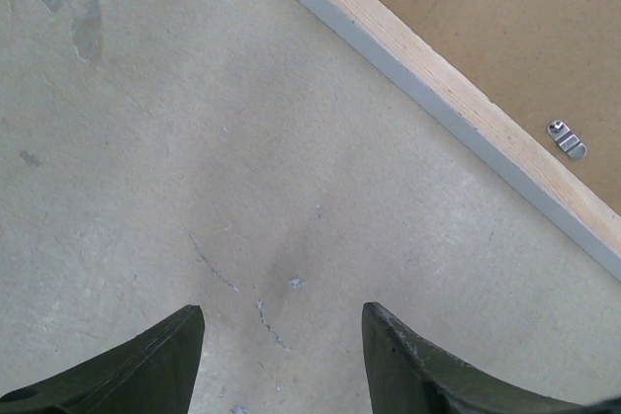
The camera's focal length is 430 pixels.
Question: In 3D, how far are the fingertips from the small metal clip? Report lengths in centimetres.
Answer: 15.9 cm

